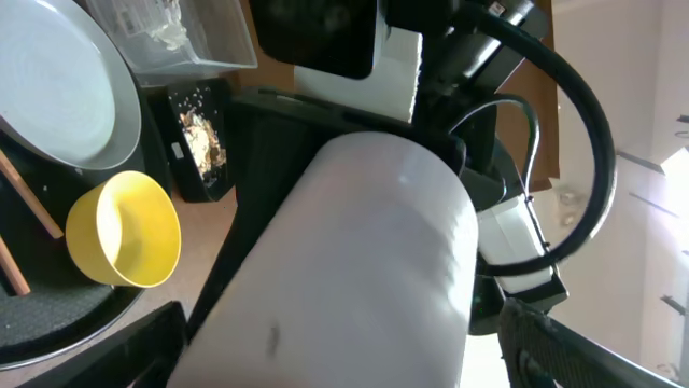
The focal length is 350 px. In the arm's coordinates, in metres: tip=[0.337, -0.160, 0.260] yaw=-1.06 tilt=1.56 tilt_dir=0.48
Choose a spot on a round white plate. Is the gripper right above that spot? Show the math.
Round white plate: pixel (68, 91)
Going straight down, the gripper lands at: (341, 318)
Offset right in the picture ≈ -0.079 m
Offset up in the picture ≈ 0.297 m
Picture right, in the arm's axes = (cos(yaw), sin(yaw)) = (cos(-1.06), sin(-1.06)) = (0.489, -0.872)
Picture up, in the arm's axes = (-sin(yaw), cos(yaw)) = (0.872, 0.489)
Move = offset right × picture right + offset up × picture up = -0.079 × (0.489, -0.872) + 0.297 × (0.872, 0.489) = (0.220, 0.214) m
Goal = tip + move = (0.337, -0.160) + (0.220, 0.214) = (0.557, 0.054) m
Length of the move = √(0.220² + 0.214²) = 0.307 m
Lined up (within 0.02 m)? 0.307 ≥ 0.02, so no
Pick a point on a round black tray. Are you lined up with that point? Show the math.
Round black tray: pixel (54, 318)
Going straight down, the gripper lands at: (341, 318)
Offset right in the picture ≈ 0.082 m (measured parallel to the ground, though from here the point appears left of the landing spot)
Offset up in the picture ≈ 0.140 m
Picture right, in the arm's axes = (cos(yaw), sin(yaw)) = (cos(-1.06), sin(-1.06)) = (0.489, -0.872)
Picture up, in the arm's axes = (-sin(yaw), cos(yaw)) = (0.872, 0.489)
Move = offset right × picture right + offset up × picture up = 0.082 × (0.489, -0.872) + 0.140 × (0.872, 0.489) = (0.162, -0.003) m
Goal = tip + move = (0.337, -0.160) + (0.162, -0.003) = (0.499, -0.163) m
Length of the move = √(0.162² + (-0.003)²) = 0.162 m
Lined up (within 0.02 m)? 0.162 ≥ 0.02, so no
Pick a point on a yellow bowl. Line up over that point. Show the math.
Yellow bowl: pixel (123, 233)
Going straight down, the gripper lands at: (341, 318)
Offset right in the picture ≈ 0.071 m (measured parallel to the ground, though from here the point appears left of the landing spot)
Offset up in the picture ≈ 0.249 m
Picture right, in the arm's axes = (cos(yaw), sin(yaw)) = (cos(-1.06), sin(-1.06)) = (0.489, -0.872)
Picture up, in the arm's axes = (-sin(yaw), cos(yaw)) = (0.872, 0.489)
Move = offset right × picture right + offset up × picture up = 0.071 × (0.489, -0.872) + 0.249 × (0.872, 0.489) = (0.252, 0.060) m
Goal = tip + move = (0.337, -0.160) + (0.252, 0.060) = (0.589, -0.100) m
Length of the move = √(0.252² + 0.060²) = 0.259 m
Lined up already (within 0.02 m)? 0.259 ≥ 0.02, so no
